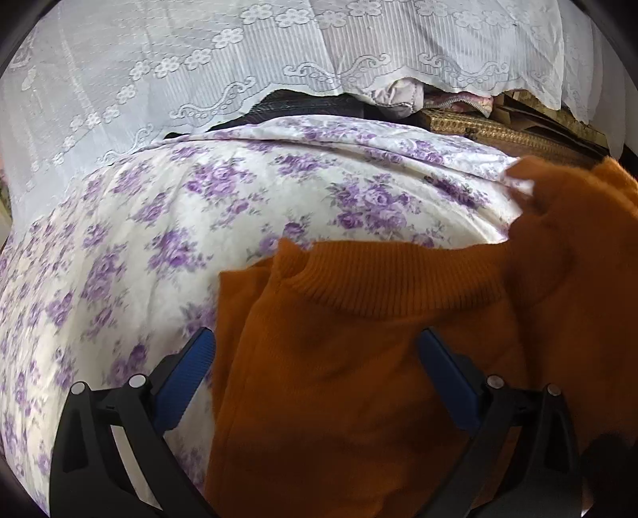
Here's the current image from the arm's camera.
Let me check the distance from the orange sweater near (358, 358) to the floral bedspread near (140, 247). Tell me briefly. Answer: roughly 7.9 inches
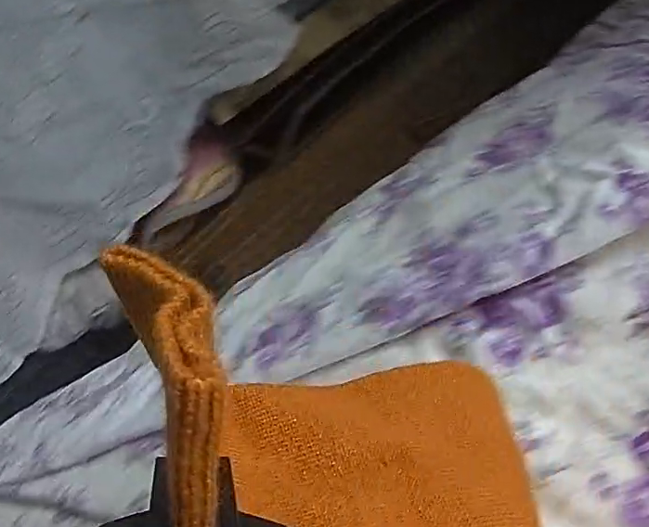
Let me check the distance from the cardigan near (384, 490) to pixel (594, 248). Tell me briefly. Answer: roughly 5.3 inches
